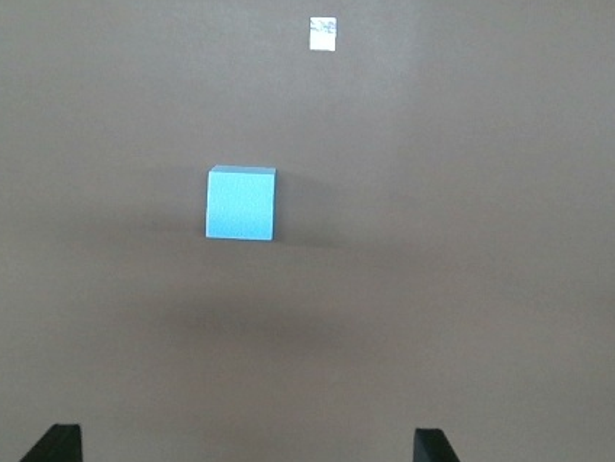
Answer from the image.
**What distance separates the surface at 522,461 from the camera?**
26 inches

**I need the actual distance from the blue block seen at 241,204 to the surface at 551,71, not the on-screen one.**
13 inches

**Give me the depth of the blue block seen at 241,204.**
20 inches

**So how far away from us is the surface at 408,119 in this picture?**
22 inches

